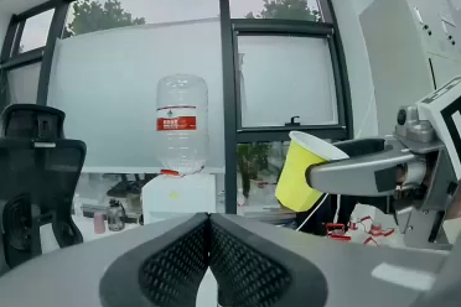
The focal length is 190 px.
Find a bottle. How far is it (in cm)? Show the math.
Pixel: (182, 95)
Endpoints: (156, 125), (206, 125)
Span in the image = 206 − 156 = 50 px
Physical span ≈ 21.0 cm
Distance from the camera = focal length × physical span ÷ span in the image = 190 × 21.0 ÷ 50 = 79.8 cm
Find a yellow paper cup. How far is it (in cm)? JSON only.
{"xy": [309, 150], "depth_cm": 16.6}
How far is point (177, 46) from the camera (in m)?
1.34
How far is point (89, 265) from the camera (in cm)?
5.5
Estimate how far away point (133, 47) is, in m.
1.37
